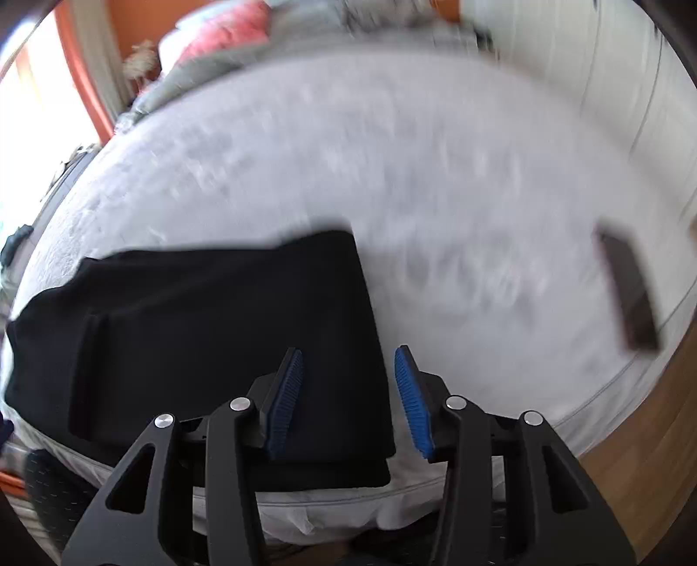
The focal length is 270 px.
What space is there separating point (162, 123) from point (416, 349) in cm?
88.7

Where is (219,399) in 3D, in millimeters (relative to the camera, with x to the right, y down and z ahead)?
(-87, 79, 156)

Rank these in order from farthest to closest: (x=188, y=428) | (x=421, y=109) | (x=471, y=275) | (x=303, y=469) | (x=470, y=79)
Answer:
(x=470, y=79)
(x=421, y=109)
(x=471, y=275)
(x=303, y=469)
(x=188, y=428)

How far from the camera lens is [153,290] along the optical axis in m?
0.213

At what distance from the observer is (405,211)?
0.250 metres

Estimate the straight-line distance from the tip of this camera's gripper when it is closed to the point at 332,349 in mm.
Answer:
38

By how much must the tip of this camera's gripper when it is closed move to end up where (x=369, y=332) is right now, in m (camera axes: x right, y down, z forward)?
(0.014, -0.004, 0.045)

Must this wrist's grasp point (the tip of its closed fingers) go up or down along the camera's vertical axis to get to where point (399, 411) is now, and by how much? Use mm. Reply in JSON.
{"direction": "down", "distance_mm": 46}

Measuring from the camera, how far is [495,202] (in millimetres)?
253

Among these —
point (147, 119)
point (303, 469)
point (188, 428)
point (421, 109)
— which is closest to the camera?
point (188, 428)

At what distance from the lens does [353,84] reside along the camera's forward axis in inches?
19.41

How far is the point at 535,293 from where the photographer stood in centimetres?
19.1

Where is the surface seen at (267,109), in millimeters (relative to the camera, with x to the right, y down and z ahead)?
(-163, -355, 447)

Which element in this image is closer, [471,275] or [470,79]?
[471,275]

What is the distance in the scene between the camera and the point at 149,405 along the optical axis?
0.154 metres

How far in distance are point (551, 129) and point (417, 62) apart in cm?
51.7

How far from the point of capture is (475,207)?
0.818ft

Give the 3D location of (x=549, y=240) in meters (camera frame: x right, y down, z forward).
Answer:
(0.213, -0.045, 0.221)

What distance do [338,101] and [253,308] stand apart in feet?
1.439

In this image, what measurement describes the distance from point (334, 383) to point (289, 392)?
0.068 m

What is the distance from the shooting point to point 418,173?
28.2 cm

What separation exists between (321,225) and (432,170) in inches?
5.95

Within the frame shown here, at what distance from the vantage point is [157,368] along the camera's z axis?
167 mm

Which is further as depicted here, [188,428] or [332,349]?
[332,349]

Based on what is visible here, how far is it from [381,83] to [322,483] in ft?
2.238

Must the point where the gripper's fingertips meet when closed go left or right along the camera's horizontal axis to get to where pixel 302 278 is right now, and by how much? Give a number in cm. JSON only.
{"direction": "left", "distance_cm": 3.3}

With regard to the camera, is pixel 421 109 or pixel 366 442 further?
pixel 421 109
